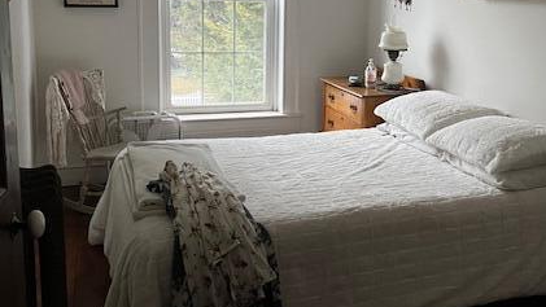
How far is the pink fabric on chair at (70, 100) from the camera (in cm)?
382.0
